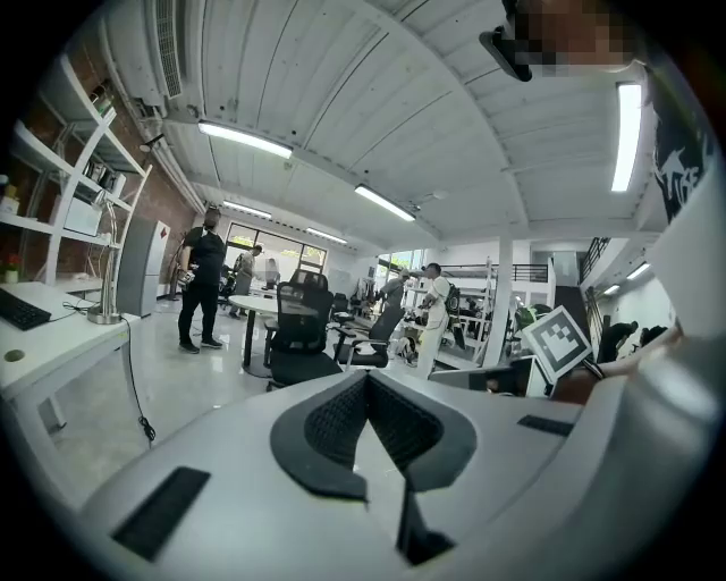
* **sensor-to-surface at (284,275) distance (meters):** 5.00
* **sensor-to-surface at (260,165) distance (meters):** 2.30
* **sensor-to-surface at (418,153) distance (meters):** 1.75
* **sensor-to-surface at (388,269) distance (meters):** 5.01
* **sensor-to-surface at (395,347) distance (meters):** 3.21
* **sensor-to-surface at (340,306) distance (meters):** 4.44
* **distance camera to the surface at (461,192) (meters):** 2.20
* **3D distance between the surface at (284,275) and the surface at (388,269) (meters):** 3.20
